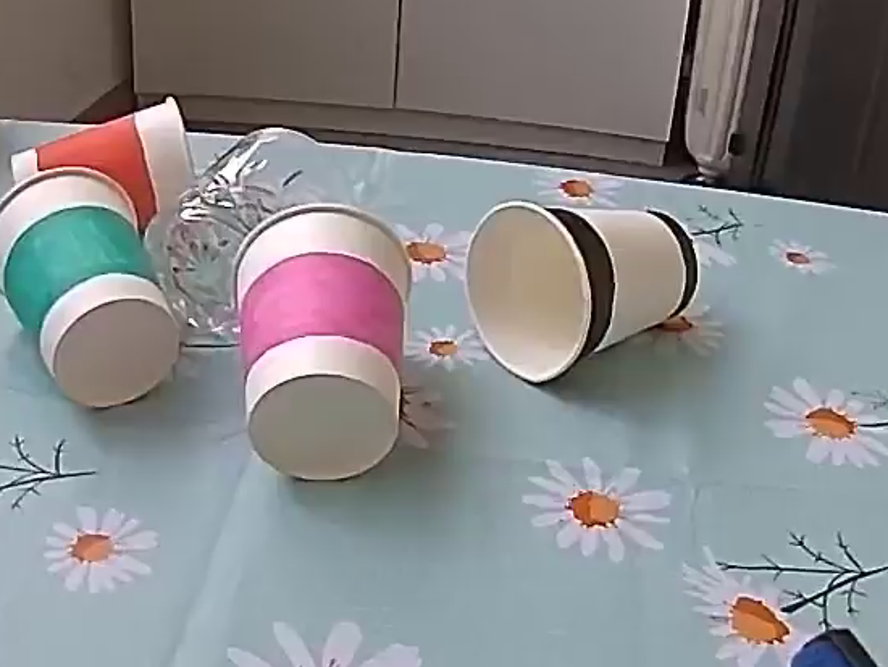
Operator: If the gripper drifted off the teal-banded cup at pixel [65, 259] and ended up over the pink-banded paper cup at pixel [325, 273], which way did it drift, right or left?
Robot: Right
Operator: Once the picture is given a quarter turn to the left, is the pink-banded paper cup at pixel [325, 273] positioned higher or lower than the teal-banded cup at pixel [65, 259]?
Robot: Higher
